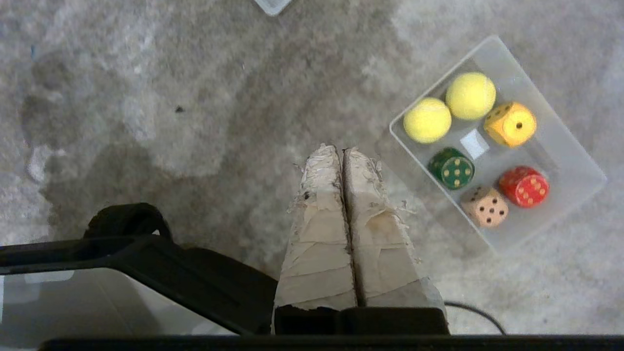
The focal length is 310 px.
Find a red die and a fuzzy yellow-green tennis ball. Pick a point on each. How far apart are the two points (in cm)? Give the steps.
Red die: pixel (523, 184), depth ≈ 45.5 cm
Fuzzy yellow-green tennis ball: pixel (471, 93), depth ≈ 42.1 cm
Gap in the image plane ≈ 15.6 cm
Depth gap = 45.5 - 42.1 = 3.4 cm
Distance = sqrt(gap in the image plane^2 + depth gap^2) = sqrt(15.6^2 + 3.4^2) = 16.0 cm
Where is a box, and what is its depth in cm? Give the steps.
Position in the image: (551, 152)
Opposite edges: (440, 79), (554, 221)
Size in the image = sqrt((554 - 440)^2 + (221 - 79)^2) = 182 px
Real size ≈ 26.2 cm
Distance = focal length * real size / size in the image = 310 * 26.2 / 182 = 44.6 cm
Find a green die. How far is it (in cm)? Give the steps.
Position in the image: (451, 167)
Opposite edges: (437, 153), (467, 183)
Size in the image = sqrt((467 - 437)^2 + (183 - 153)^2) = 42 px
Real size ≈ 6.2 cm
Distance = focal length * real size / size in the image = 310 * 6.2 / 42 = 45.8 cm
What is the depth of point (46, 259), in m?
0.336
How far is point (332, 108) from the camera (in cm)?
49.3
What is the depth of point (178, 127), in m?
0.516
